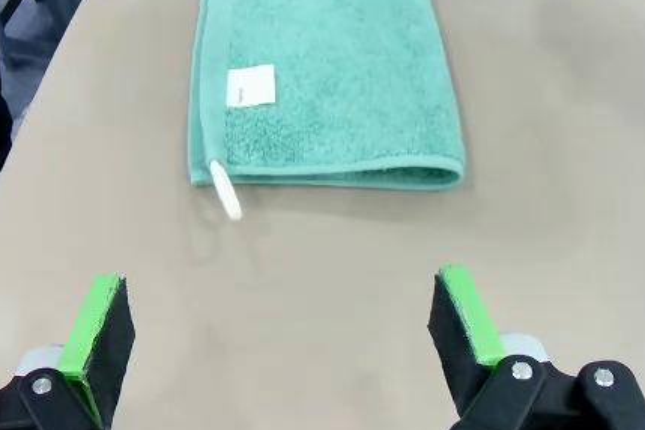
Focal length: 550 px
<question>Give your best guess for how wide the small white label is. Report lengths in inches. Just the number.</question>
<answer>1.2</answer>
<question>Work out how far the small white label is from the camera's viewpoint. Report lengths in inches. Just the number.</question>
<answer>13.6</answer>
